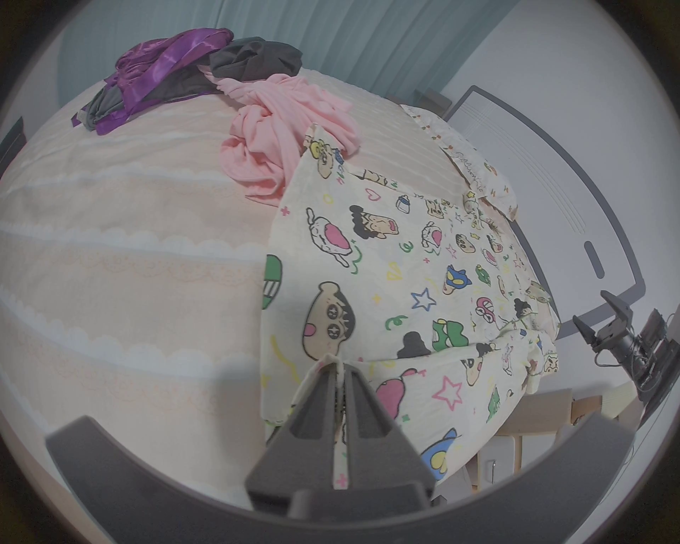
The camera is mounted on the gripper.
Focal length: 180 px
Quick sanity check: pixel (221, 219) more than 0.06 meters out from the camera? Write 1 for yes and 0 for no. 1
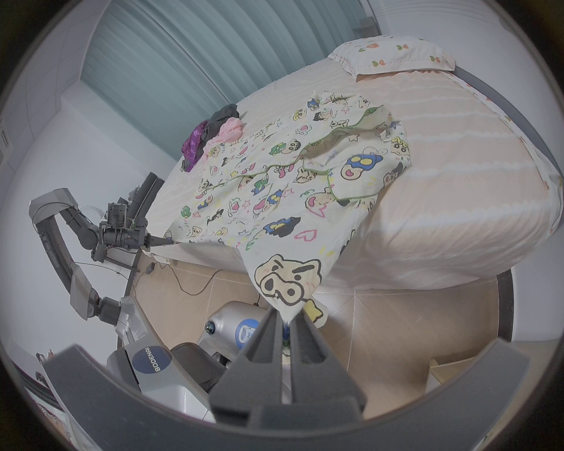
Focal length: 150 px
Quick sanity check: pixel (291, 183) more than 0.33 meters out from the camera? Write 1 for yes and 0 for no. 0
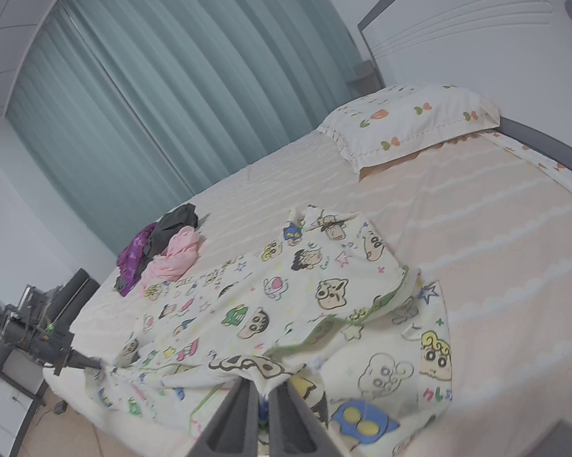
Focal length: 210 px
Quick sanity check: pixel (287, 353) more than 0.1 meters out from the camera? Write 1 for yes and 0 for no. 1
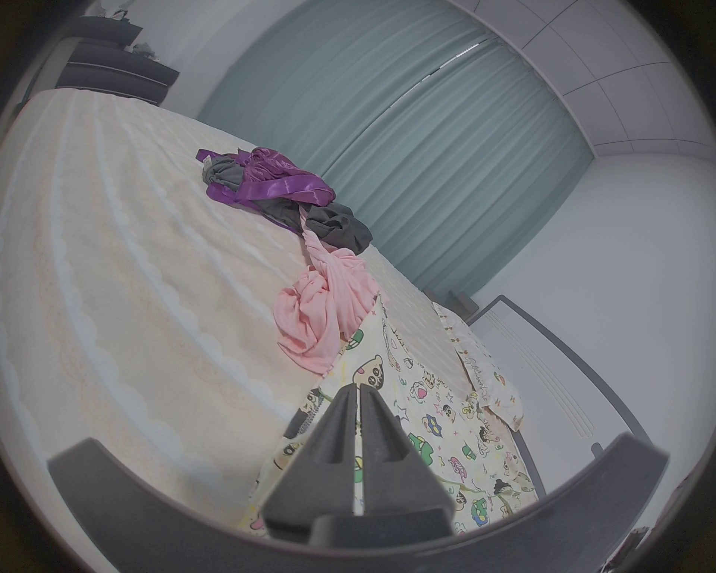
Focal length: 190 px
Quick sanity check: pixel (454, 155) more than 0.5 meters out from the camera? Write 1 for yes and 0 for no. 1
